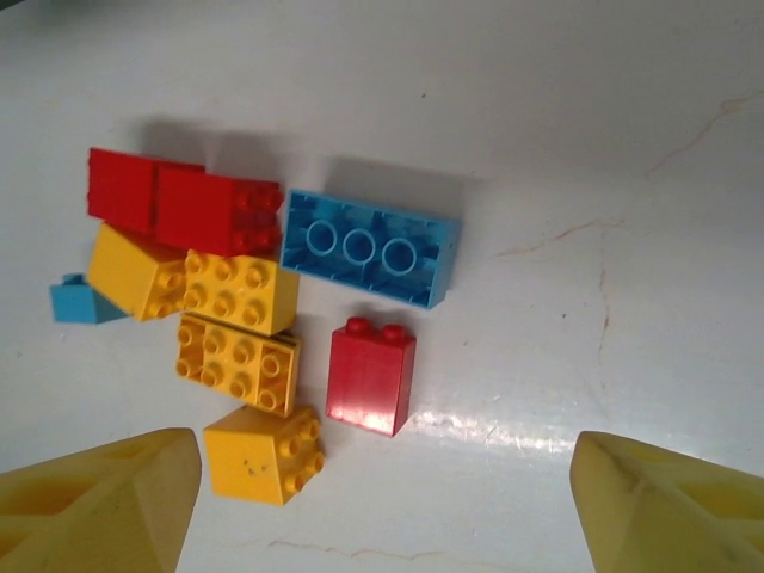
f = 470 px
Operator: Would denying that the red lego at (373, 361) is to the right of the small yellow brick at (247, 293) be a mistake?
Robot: yes
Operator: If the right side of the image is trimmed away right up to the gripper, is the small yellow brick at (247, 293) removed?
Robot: no
